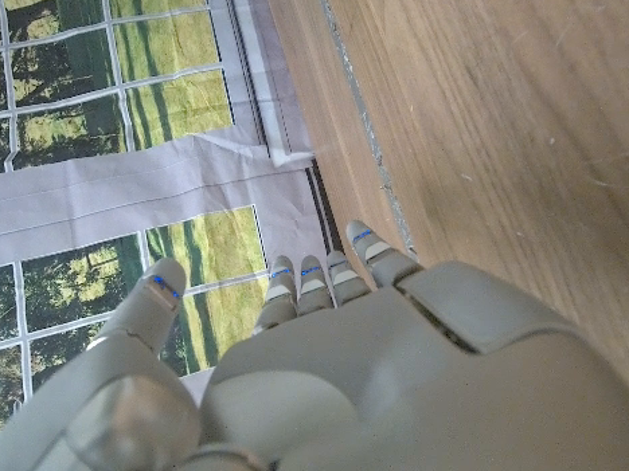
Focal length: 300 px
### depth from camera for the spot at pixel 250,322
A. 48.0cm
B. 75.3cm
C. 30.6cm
A. 48.0cm

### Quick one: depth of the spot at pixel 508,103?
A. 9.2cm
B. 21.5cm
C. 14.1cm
C. 14.1cm

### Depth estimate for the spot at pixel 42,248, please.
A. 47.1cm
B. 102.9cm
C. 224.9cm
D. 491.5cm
A. 47.1cm

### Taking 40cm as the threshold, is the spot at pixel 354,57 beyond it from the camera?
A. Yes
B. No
B. No

